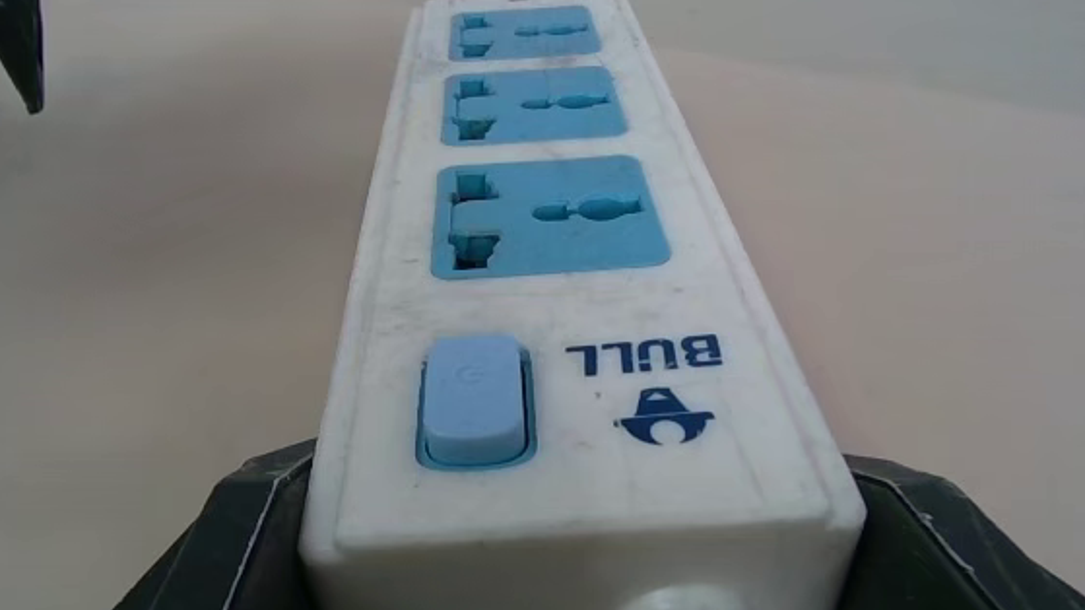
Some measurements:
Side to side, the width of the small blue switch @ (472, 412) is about 1.0 centimetres.
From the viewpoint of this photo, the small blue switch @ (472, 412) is 7.7 centimetres away.
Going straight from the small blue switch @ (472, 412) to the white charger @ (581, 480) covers 1.3 centimetres.
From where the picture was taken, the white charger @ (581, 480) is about 7.5 centimetres away.
